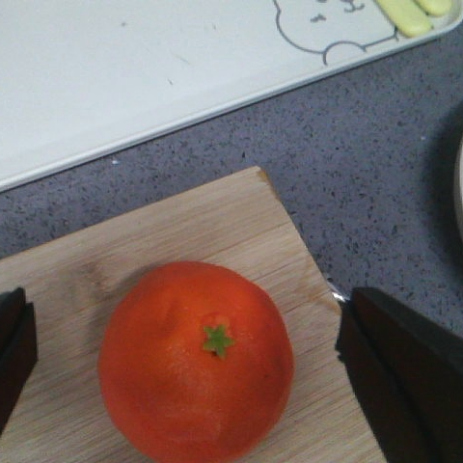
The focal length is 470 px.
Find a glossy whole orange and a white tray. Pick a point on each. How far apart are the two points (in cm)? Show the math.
Glossy whole orange: at (195, 361), depth ~ 14.8 cm
White tray: at (5, 94), depth ~ 25.5 cm
Gap in the image plane ~ 14.8 cm
Depth gap = 25.5 - 14.8 = 10.7 cm
Total distance = sqrt(gap in the image plane**2 + depth gap**2) = sqrt(14.8**2 + 10.7**2) = 18.3 cm
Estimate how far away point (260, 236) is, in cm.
22.8
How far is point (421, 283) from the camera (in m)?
0.247
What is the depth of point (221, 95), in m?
0.270
